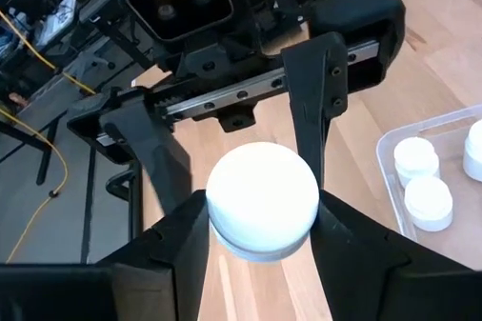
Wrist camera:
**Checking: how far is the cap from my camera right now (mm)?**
roughly 84 mm

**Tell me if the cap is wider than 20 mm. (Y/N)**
Y

